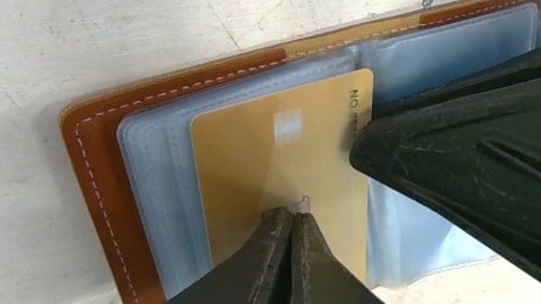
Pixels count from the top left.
[request] Drag the wallet located at <424, 47> horizontally toward the nearest side edge of the frame. Which of its sides is at the front, right or left?
[reply] right
[request] Mirror the photo across its vertical centre line. From the wallet located at <424, 47>, which way is the tan-gold credit card located at <272, 142> now, left or right?
[reply] right
